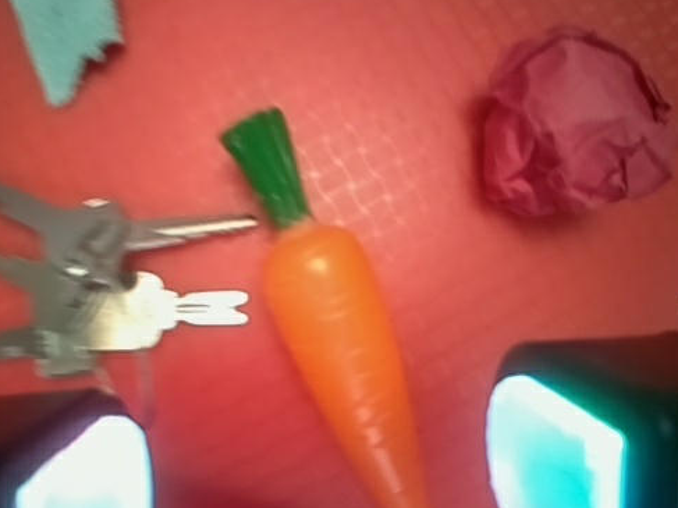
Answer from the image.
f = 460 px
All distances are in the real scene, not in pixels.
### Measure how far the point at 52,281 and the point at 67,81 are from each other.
2.4 in.

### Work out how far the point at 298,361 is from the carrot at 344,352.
0.5 in.

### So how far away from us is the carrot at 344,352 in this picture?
4.4 in.

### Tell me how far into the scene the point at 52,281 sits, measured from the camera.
5.0 in.

